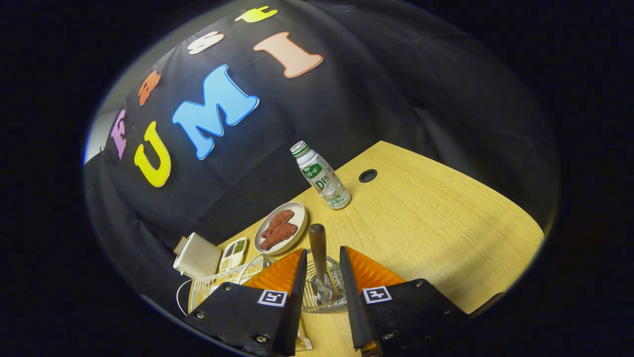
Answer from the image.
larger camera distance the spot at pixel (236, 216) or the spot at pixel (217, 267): spot at pixel (236, 216)
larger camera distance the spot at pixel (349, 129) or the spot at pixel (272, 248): spot at pixel (349, 129)
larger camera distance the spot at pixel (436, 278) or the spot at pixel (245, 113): spot at pixel (245, 113)
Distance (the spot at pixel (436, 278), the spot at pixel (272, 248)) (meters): 0.365
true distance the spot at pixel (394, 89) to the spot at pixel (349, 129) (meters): 0.266
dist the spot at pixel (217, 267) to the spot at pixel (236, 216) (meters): 0.269
